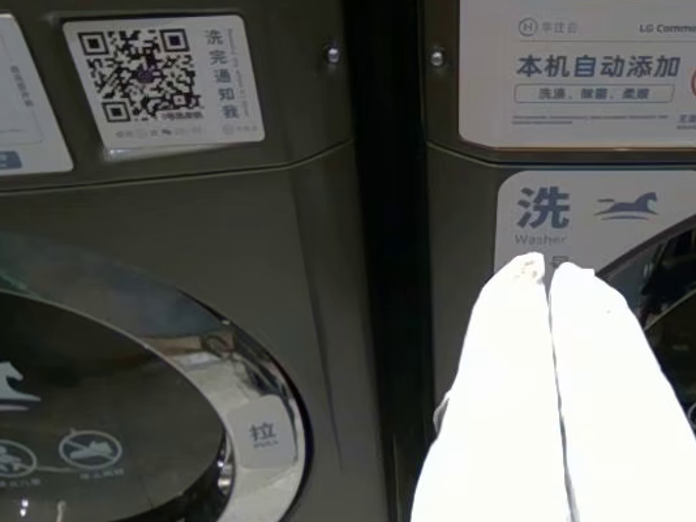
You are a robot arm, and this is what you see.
1. left or right: which way should the QR code sticker move to be centred horizontally in the shot?
Right
2. width of the QR code sticker less than 8 centimeters? True or false?
True
